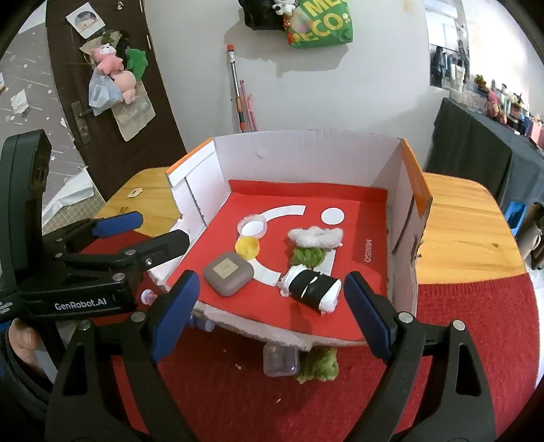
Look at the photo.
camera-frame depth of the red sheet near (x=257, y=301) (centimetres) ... 20.7
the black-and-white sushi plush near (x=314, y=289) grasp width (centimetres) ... 3.4
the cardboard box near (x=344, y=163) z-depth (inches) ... 10.4
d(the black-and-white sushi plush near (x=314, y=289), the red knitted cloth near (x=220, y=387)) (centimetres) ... 13.5
